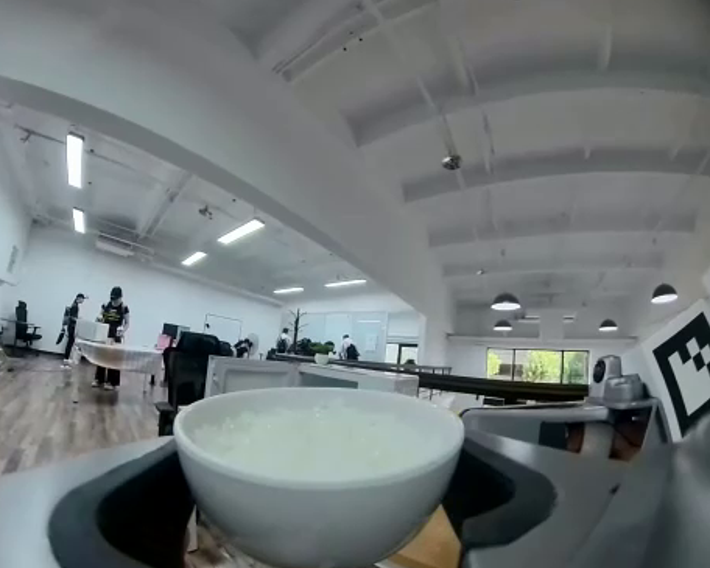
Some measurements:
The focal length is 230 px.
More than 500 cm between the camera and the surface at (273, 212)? no
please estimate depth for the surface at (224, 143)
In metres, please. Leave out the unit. 1.405
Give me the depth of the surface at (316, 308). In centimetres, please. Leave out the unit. 629.9
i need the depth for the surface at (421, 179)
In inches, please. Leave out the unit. 143.7
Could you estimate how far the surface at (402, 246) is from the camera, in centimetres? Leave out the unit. 390.3
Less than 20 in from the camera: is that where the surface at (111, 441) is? no
